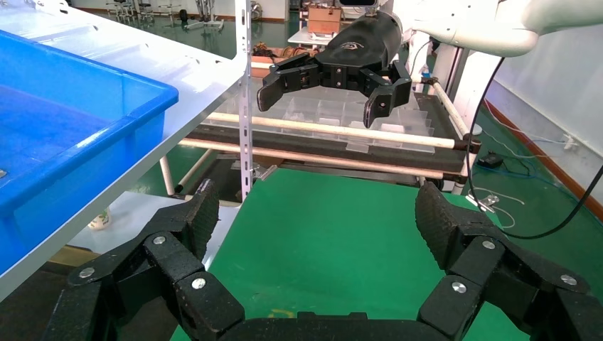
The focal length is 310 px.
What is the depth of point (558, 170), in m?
2.396
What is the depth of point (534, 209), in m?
2.081
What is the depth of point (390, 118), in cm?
109.0
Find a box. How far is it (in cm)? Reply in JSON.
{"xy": [323, 17], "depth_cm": 344.4}
